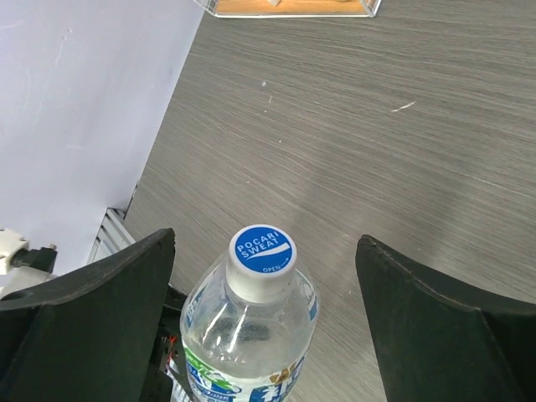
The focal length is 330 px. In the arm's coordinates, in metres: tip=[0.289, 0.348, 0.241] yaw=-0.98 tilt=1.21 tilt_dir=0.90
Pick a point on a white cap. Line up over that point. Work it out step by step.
White cap: pixel (262, 255)
Going straight down, the gripper lands at: (263, 240)
Error right in the image ~ 0.007 m
Error up in the image ~ -0.008 m
Image right, in the arm's axes = (cos(yaw), sin(yaw)) = (cos(-0.98), sin(-0.98)) = (0.557, -0.830)
Image up, in the arm's axes = (-sin(yaw), cos(yaw)) = (0.830, 0.557)
Move = error right * image right + error up * image up = 0.007 * (0.557, -0.830) + (-0.008) * (0.830, 0.557) = (-0.003, -0.010) m
New position = tip + move = (0.289, 0.348) + (-0.003, -0.010) = (0.286, 0.338) m
Distance to move = sqrt((-0.003)**2 + (-0.010)**2) = 0.010 m
Lined up to begin with (within 0.02 m)? 0.010 < 0.02, so yes
